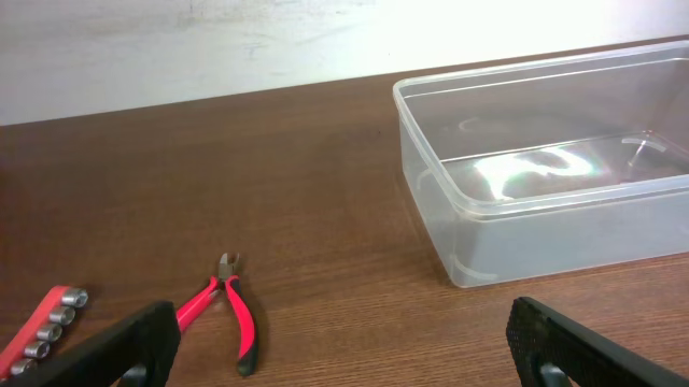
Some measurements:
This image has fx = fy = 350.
<question>How far ahead of your fingertips is the pliers located at x=226, y=280, counting only the way the gripper faces? Round it.</question>
<answer>0.15 meters</answer>
<question>Determine whether the pliers located at x=226, y=280 is positioned to the right of the gripper in the frame. Write 1 for yes and 0 for no.</question>
<answer>0</answer>
